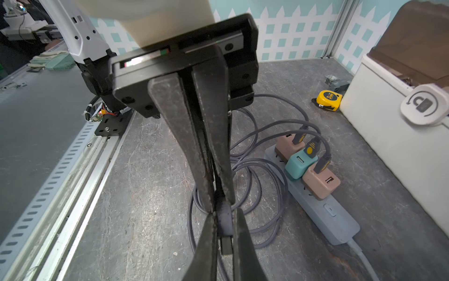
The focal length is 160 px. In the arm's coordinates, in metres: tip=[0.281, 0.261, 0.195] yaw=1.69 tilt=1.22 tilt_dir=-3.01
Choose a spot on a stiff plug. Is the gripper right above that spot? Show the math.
Stiff plug: pixel (224, 226)
Going straight down, the gripper lands at: (222, 225)
Gap right in the picture: about 0.002 m
Gap up in the picture: about -0.002 m
Picture right, in the arm's axes = (cos(yaw), sin(yaw)) = (cos(1.69), sin(1.69)) = (-0.119, 0.993)
Picture up, in the arm's axes = (-sin(yaw), cos(yaw)) = (-0.993, -0.119)
Move = gap right * picture right + gap up * picture up = 0.002 * (-0.119, 0.993) + (-0.002) * (-0.993, -0.119) = (0.002, 0.002) m
New position = tip + move = (0.281, 0.261) + (0.002, 0.002) = (0.283, 0.263) m
Length of the move = sqrt(0.002^2 + 0.002^2) = 0.003 m
Lined up (within 0.02 m)? 0.003 < 0.02, so yes
